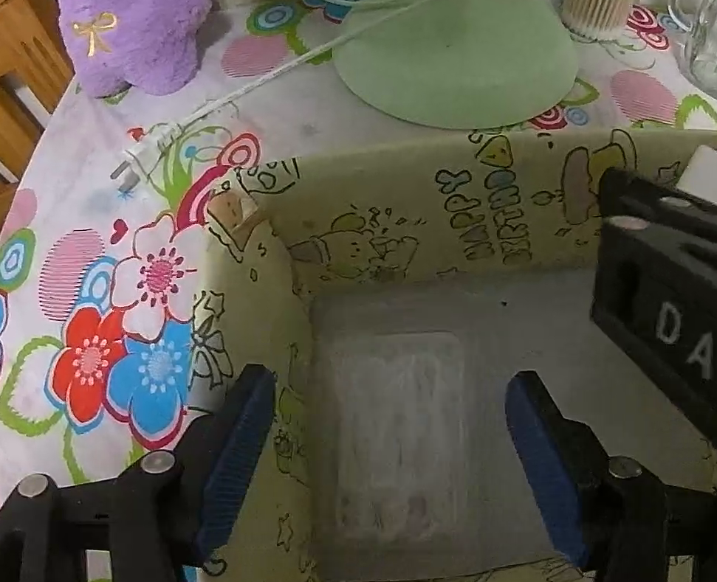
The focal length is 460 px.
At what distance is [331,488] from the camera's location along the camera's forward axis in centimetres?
17.1

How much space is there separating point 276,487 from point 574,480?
0.096 m

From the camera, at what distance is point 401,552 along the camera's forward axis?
0.537 feet

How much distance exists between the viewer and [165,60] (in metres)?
0.280

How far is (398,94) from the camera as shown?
10.32 inches

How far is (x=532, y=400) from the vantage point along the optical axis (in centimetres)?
9.0

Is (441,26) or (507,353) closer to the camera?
(507,353)

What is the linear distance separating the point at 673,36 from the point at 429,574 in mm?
434

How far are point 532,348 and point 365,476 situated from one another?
0.092 meters

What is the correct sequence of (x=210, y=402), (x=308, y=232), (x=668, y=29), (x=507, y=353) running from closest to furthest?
(x=210, y=402), (x=308, y=232), (x=507, y=353), (x=668, y=29)

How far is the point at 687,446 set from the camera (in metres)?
0.162

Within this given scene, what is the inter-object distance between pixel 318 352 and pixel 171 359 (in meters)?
0.084

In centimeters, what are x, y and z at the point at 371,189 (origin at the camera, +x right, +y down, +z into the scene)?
(0.4, -3.2, 14.0)

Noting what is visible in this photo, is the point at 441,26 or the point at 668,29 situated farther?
the point at 668,29

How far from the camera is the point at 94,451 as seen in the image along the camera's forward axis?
205 millimetres

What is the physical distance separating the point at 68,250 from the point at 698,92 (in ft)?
1.552

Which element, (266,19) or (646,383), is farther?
(266,19)

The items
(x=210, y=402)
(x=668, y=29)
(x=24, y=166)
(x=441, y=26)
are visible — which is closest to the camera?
(x=210, y=402)

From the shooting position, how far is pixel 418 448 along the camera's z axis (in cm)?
17.9

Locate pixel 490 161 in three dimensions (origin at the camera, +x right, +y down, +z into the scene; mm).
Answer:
(41, -41, 134)

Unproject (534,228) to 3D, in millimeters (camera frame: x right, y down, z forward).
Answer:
(67, -24, 164)

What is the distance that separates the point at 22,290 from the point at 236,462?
268 millimetres

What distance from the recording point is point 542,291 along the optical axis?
20.0 centimetres
